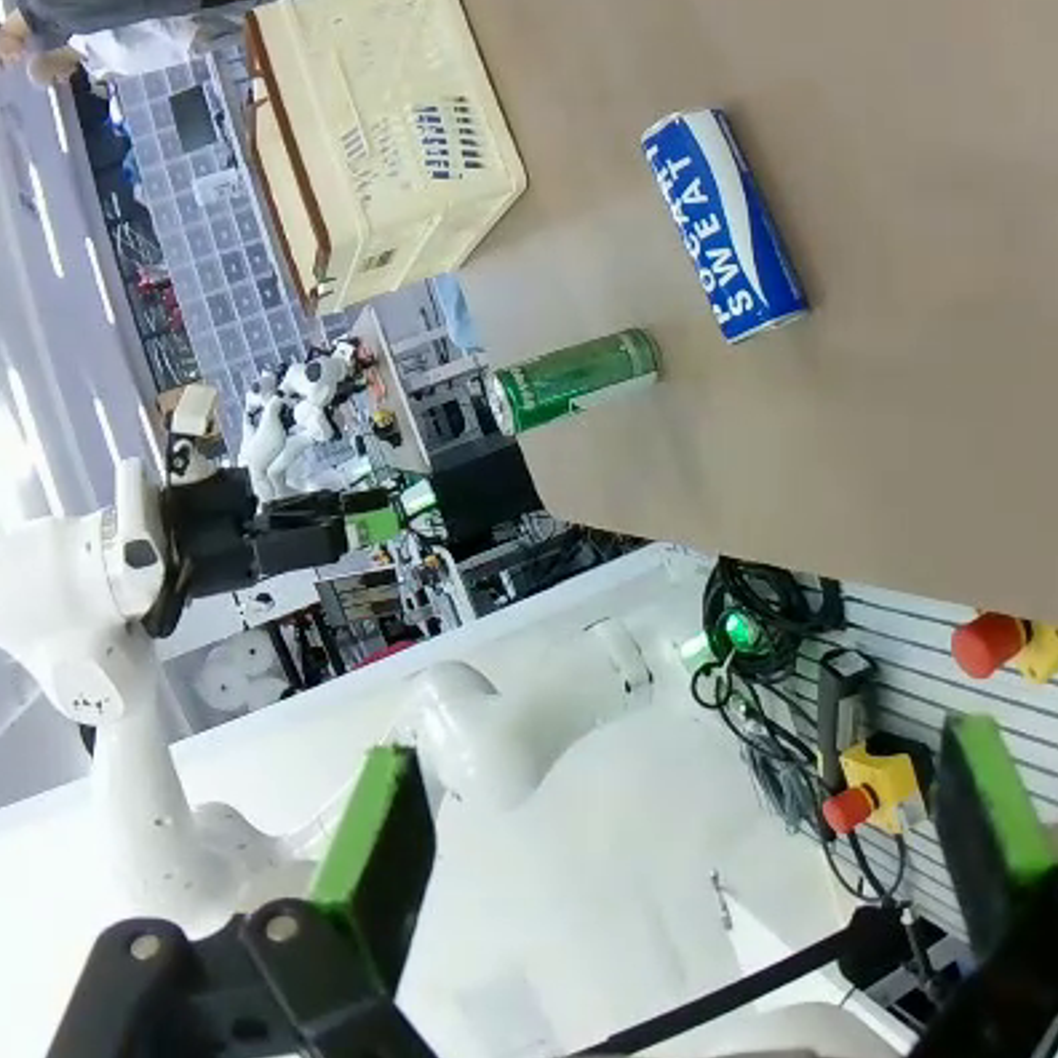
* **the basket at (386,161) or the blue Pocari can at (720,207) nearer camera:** The blue Pocari can
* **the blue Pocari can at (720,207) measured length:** 13 cm
